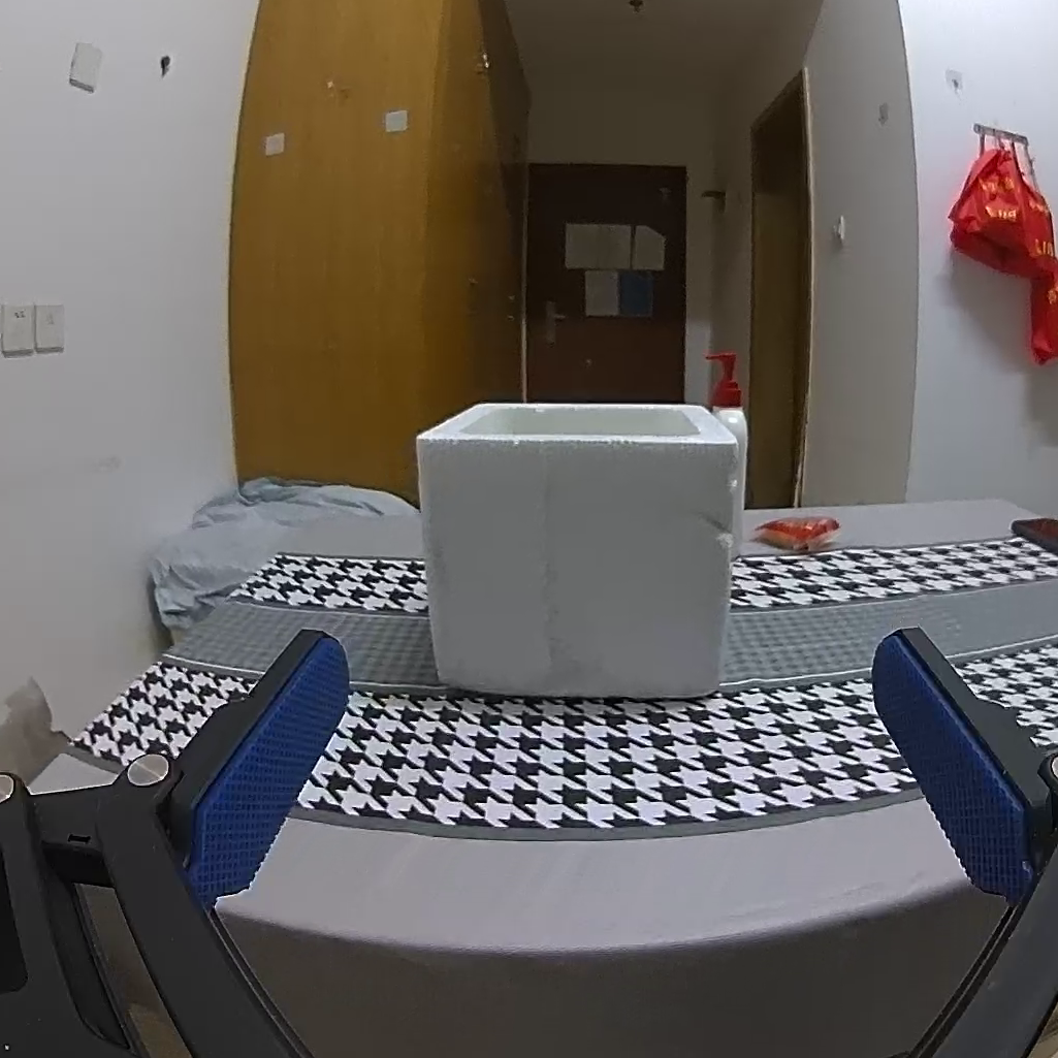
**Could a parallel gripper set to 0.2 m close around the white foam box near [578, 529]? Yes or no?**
yes

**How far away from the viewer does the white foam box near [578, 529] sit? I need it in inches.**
13.7

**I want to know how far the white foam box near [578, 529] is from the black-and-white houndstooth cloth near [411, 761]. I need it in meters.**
0.160

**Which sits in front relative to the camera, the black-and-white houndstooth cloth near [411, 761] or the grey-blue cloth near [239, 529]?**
black-and-white houndstooth cloth

